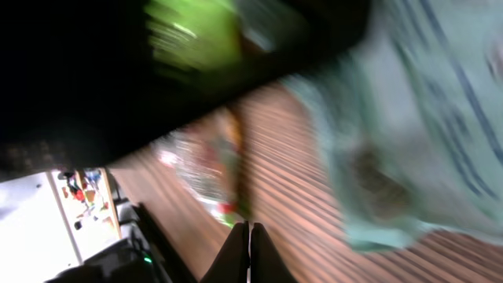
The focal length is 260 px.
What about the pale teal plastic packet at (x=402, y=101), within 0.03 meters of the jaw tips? No
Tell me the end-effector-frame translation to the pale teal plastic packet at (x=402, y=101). 0.053 meters to the right, 0.047 meters up, 0.013 meters forward
